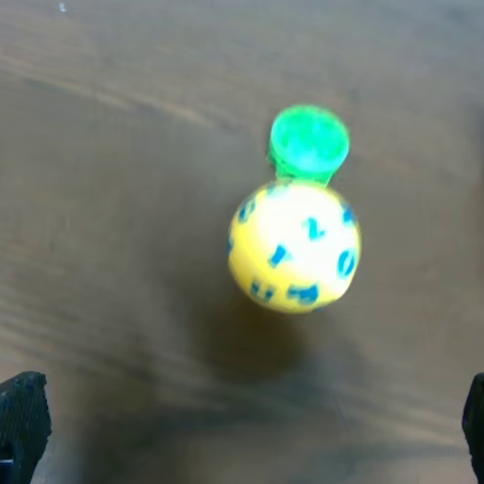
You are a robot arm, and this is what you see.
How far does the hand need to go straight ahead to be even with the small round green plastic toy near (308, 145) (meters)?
0.207 meters
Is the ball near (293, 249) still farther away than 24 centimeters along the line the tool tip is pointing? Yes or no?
No
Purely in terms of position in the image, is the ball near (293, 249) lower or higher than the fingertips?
Higher
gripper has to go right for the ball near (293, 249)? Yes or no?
Yes
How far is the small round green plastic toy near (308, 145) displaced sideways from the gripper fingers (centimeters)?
Right 3.7 centimeters
